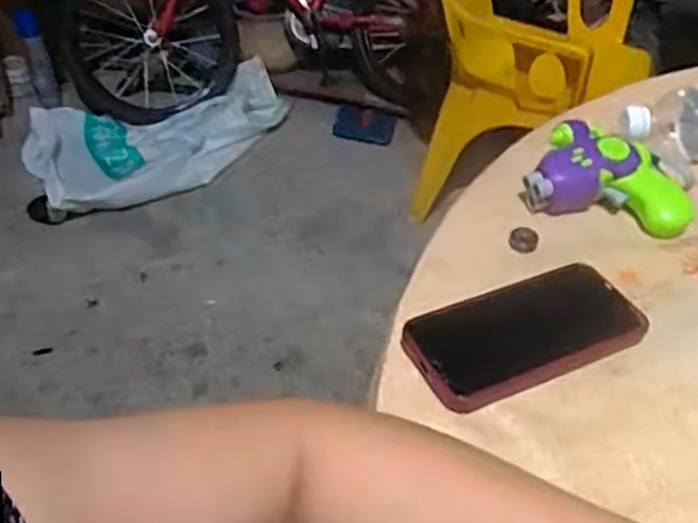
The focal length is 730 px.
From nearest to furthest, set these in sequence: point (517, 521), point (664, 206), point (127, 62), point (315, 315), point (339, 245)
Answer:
point (517, 521)
point (664, 206)
point (315, 315)
point (339, 245)
point (127, 62)

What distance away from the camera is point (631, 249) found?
56.8 centimetres

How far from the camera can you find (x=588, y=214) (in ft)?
1.956

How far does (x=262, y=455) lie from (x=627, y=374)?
25.7cm

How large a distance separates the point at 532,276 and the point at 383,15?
4.941ft

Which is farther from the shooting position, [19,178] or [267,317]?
[19,178]

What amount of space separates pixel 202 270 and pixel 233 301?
10.3cm

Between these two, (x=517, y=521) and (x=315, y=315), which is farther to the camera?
(x=315, y=315)

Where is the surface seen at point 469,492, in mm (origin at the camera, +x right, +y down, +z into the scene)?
(60, 114, 361)

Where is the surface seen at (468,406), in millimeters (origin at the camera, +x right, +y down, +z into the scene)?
(74, 89, 449)

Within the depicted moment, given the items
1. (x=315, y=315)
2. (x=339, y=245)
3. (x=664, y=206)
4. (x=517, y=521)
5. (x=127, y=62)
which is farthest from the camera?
(x=127, y=62)

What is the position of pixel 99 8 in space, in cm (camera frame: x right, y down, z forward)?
(-60.3, -61.2, 175.6)

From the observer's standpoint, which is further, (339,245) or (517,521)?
(339,245)

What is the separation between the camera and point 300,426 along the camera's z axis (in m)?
0.381

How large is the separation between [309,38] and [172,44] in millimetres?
356

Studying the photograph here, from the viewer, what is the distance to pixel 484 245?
569mm

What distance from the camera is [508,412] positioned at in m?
0.454

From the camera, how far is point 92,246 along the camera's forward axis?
159.0 centimetres

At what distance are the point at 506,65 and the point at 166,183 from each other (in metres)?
0.810

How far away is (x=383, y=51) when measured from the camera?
6.383ft

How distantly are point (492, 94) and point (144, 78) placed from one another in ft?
3.128

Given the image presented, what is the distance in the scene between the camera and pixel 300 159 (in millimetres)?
1868

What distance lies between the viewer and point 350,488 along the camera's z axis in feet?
1.204
